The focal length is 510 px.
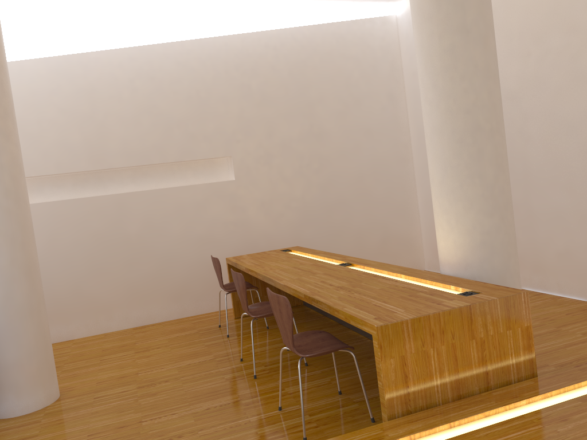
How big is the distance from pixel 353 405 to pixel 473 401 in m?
0.80

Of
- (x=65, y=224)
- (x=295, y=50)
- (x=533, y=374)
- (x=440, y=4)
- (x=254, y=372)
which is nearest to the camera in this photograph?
(x=533, y=374)

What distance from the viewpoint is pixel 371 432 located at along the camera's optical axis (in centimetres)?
194

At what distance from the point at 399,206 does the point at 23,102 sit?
4.20m

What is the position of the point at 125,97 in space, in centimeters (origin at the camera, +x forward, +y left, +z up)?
(516, 171, 125)

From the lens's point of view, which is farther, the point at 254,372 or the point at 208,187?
the point at 208,187

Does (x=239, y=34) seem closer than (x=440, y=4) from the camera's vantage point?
No

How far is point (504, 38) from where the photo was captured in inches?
179

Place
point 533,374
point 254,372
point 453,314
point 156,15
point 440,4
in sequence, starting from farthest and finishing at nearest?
point 156,15 → point 254,372 → point 440,4 → point 533,374 → point 453,314

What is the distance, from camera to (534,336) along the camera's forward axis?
3.43m

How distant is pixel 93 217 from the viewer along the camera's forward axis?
5.09 metres

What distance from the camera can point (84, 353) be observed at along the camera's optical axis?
4.46 meters

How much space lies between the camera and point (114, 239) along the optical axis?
515cm

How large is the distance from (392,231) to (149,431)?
13.3ft

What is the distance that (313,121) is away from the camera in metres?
5.81

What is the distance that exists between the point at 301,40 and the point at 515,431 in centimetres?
487

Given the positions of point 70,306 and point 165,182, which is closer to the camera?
point 70,306

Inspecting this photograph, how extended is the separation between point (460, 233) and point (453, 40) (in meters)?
1.02

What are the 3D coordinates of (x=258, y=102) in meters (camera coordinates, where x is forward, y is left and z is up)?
(5.60, 0.38, 1.29)

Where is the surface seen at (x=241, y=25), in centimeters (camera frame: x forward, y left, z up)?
(565, 58, 216)

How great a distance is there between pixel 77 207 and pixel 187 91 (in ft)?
5.35

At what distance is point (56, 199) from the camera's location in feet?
17.0

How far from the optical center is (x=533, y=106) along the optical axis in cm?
434
